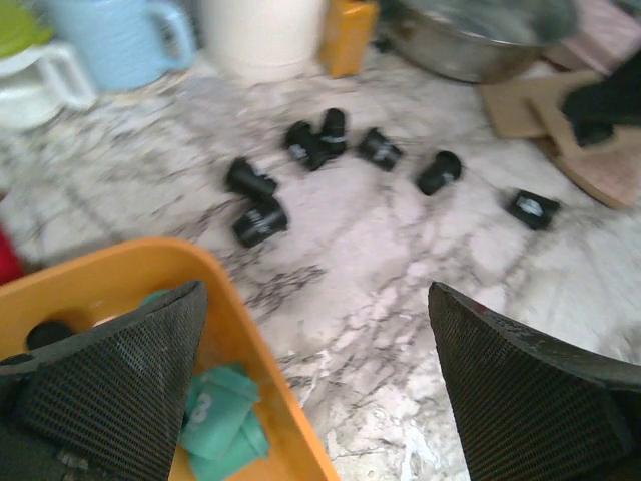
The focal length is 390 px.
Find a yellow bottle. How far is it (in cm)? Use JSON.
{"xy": [351, 20], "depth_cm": 41.1}
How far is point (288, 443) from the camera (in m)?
0.237
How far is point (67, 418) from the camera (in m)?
0.070
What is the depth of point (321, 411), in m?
0.274
